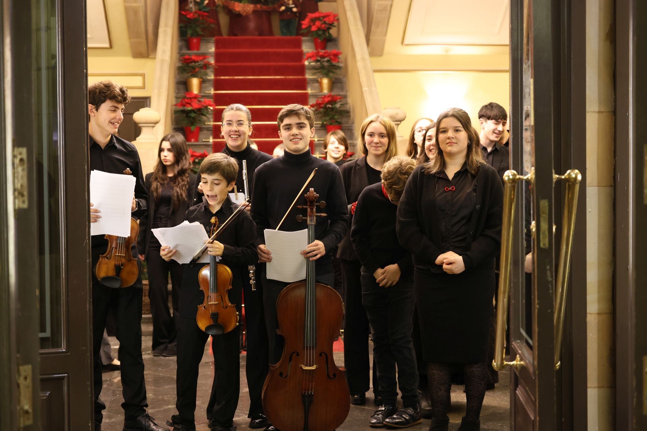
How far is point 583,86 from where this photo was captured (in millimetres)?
2057

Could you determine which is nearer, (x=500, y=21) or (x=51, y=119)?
(x=51, y=119)

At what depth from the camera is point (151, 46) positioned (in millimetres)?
8797

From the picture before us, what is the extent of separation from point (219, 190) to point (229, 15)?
723 cm

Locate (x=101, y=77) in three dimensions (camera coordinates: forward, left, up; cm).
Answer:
(865, 277, 172)

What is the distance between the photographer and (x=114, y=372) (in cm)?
438

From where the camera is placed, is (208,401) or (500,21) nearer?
(208,401)

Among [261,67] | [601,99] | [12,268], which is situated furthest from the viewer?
[261,67]

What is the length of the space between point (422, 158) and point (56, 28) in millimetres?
2015

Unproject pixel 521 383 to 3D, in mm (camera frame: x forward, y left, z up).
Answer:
(2330, -666, -564)

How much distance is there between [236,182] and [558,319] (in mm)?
2119

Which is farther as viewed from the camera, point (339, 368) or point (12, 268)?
point (339, 368)

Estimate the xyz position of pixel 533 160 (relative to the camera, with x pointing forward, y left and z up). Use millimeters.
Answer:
(1612, -489, 129)

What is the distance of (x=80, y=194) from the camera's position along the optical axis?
7.40ft

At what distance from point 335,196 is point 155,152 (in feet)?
10.4

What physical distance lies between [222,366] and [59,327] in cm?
97

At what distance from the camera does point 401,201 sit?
309cm

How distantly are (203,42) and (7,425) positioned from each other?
26.7ft

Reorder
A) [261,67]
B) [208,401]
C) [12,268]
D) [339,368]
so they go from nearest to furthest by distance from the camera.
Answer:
[12,268], [339,368], [208,401], [261,67]

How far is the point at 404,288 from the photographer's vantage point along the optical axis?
3352mm

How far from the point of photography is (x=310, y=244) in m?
3.00

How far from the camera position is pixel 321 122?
742cm

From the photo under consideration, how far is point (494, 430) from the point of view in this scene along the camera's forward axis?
321cm
